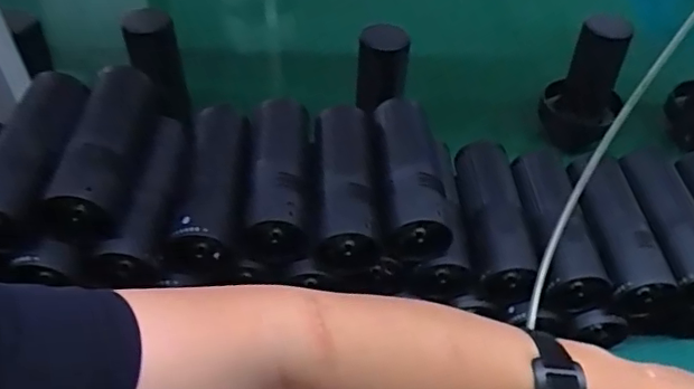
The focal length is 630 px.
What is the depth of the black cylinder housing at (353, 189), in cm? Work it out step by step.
Edges: (348, 106), (348, 272)
Physical size ≈ 14.9 cm
Apparent size = 272 - 106 = 166 px
Distance from the camera = focal length · physical size / apparent size = 630 · 14.9 / 166 = 56.5 cm
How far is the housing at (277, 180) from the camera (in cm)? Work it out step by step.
Edges: (283, 99), (273, 262)
Physical size ≈ 14.8 cm
Apparent size = √((283 - 273)² + (262 - 99)²) = 163 px
Distance from the camera = focal length · physical size / apparent size = 630 · 14.8 / 163 = 57.2 cm
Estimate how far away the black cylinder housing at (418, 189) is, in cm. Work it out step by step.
Edges: (398, 97), (424, 260)
Physical size ≈ 14.9 cm
Apparent size = √((424 - 398)² + (260 - 97)²) = 165 px
Distance from the camera = focal length · physical size / apparent size = 630 · 14.9 / 165 = 56.9 cm
